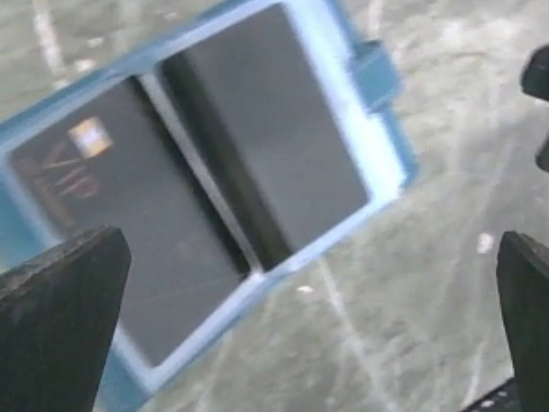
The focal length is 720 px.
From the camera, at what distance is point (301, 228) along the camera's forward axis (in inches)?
10.66

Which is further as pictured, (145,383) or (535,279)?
(145,383)

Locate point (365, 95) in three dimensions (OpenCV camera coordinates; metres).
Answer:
(0.036, -0.044, 0.277)

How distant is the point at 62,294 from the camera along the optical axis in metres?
0.118

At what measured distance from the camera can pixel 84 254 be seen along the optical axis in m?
0.128

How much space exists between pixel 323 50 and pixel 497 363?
185 mm

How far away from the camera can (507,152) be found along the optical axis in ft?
1.129

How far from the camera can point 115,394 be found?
9.61 inches

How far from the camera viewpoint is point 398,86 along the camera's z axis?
28.8 cm

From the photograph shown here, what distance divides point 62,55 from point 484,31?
0.196m

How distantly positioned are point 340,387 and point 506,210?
4.78 inches

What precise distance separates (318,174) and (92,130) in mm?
84

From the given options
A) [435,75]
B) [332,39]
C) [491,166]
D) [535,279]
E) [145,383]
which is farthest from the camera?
[491,166]

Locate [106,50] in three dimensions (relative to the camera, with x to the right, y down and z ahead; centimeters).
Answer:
(-5.6, -5.3, 24.5)

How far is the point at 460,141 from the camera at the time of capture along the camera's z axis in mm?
327

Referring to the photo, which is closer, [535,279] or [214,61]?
[535,279]

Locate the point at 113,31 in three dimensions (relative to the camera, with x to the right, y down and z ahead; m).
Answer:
(-0.054, -0.060, 0.245)

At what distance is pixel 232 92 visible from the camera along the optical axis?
0.252 metres

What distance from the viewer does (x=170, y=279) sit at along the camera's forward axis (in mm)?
251

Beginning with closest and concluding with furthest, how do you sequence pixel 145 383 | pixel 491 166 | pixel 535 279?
pixel 535 279 → pixel 145 383 → pixel 491 166

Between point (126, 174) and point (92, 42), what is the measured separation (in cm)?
4.6

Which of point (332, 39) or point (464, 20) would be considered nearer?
point (332, 39)

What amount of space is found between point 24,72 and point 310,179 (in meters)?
0.106
